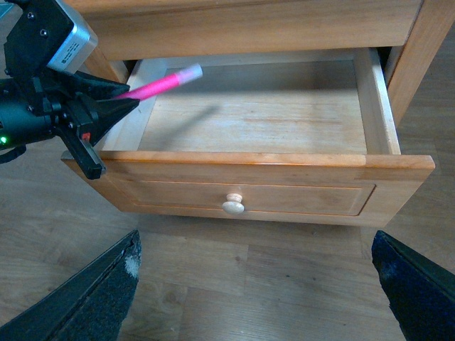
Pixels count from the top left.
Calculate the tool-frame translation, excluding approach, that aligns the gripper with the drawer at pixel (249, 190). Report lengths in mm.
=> 14 to the right; 101 down
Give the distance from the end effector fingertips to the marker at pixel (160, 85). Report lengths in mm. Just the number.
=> 253
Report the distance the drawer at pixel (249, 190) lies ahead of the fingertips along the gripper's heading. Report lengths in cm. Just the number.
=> 18.3
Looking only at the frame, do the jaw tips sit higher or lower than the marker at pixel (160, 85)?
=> lower
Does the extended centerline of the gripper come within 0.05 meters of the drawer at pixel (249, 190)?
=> no
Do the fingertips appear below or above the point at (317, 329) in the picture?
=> above
